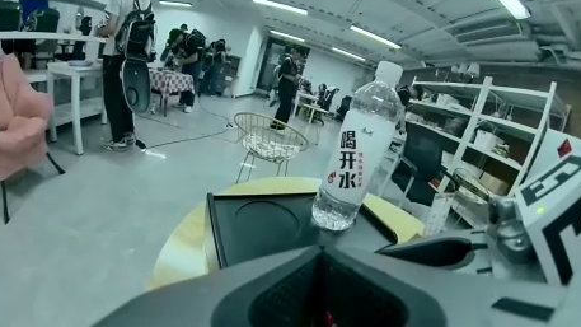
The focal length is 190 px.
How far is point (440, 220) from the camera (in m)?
0.343
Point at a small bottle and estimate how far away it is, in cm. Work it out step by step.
Location: (376, 110)
Edges: (338, 138), (383, 155)
Size in pixels = √((383 - 338)² + (155 - 138)²) = 48 px
Actual size ≈ 5.7 cm
Distance = focal length × actual size / size in pixels = 190 × 5.7 / 48 = 22.6 cm
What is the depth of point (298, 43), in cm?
483.0
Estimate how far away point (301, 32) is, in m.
4.707
